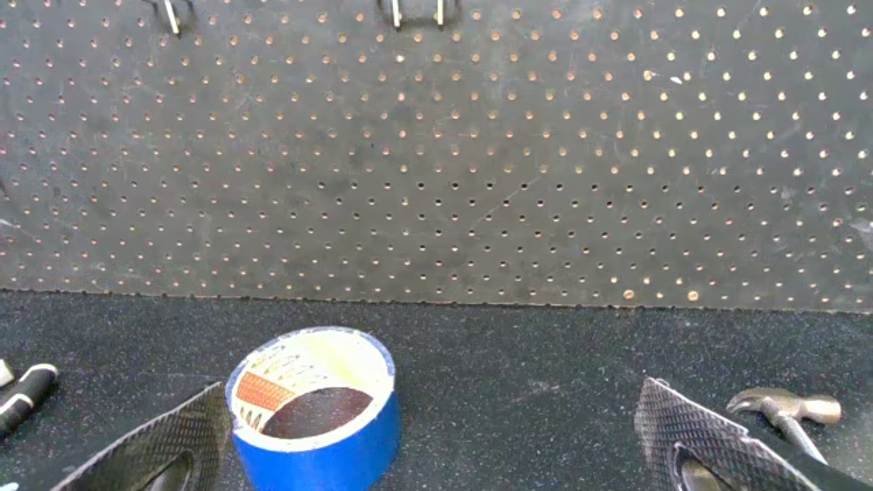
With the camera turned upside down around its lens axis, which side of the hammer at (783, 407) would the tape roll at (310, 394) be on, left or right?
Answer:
right
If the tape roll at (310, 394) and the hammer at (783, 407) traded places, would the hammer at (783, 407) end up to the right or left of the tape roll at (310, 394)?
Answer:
left
